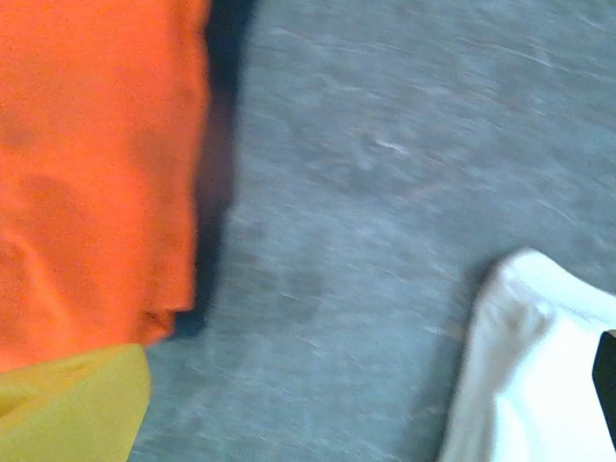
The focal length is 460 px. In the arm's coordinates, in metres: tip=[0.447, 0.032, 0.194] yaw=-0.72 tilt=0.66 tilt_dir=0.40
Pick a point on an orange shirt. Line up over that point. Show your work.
Orange shirt: at (92, 116)
Going straight down, the gripper lands at: (273, 284)
Offset right in the image ≈ -0.078 m
Offset up in the image ≈ 0.072 m
Image right, in the arm's axes = (cos(yaw), sin(yaw)) = (cos(-0.72), sin(-0.72)) = (0.752, -0.659)
Image up, in the arm's axes = (-sin(yaw), cos(yaw)) = (0.659, 0.752)
Move = offset right × image right + offset up × image up = -0.078 × (0.752, -0.659) + 0.072 × (0.659, 0.752) = (-0.011, 0.106) m
Target = tip + move = (0.447, 0.032) + (-0.011, 0.106) = (0.436, 0.138) m
Length of the move = √((-0.011)² + 0.106²) = 0.107 m
Lined up to begin with (within 0.02 m)? 0.107 ≥ 0.02, so no
